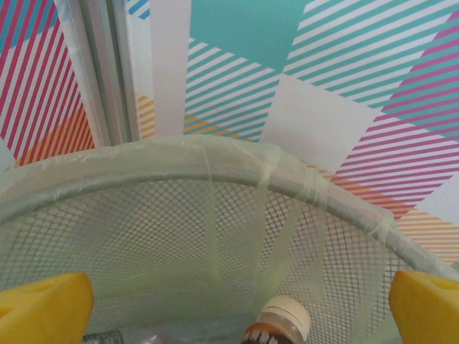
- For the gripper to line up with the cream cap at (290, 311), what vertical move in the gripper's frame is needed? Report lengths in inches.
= down 3.5
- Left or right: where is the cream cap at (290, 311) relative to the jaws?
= right
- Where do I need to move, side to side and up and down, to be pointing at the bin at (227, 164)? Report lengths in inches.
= left 0.2, up 0.7
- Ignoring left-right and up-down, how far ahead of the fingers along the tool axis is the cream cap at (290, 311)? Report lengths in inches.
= 2.6
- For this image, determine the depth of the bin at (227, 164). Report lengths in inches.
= 5.3
